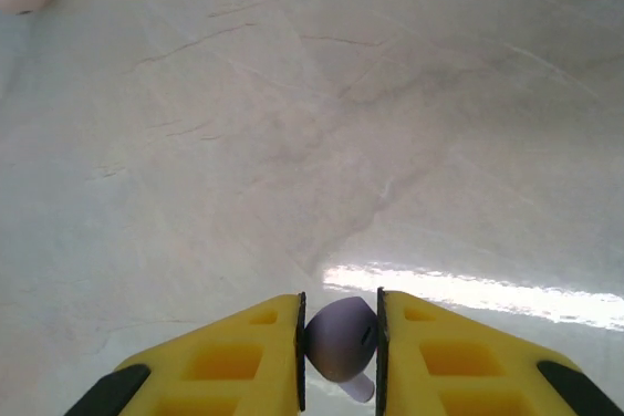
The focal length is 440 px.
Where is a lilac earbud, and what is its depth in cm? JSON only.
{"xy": [342, 333], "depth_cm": 8.4}
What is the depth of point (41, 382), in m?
0.316
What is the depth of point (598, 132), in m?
0.111
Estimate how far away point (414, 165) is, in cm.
13.6
